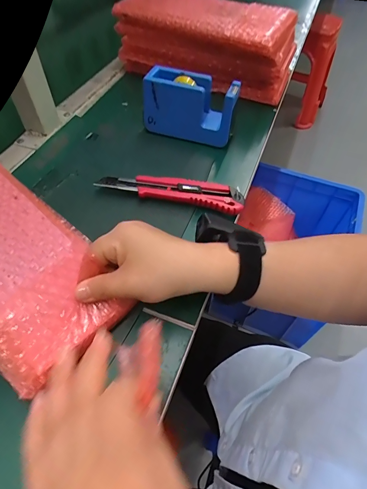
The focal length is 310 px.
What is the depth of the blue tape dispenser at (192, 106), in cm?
44.8
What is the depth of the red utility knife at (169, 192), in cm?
38.8
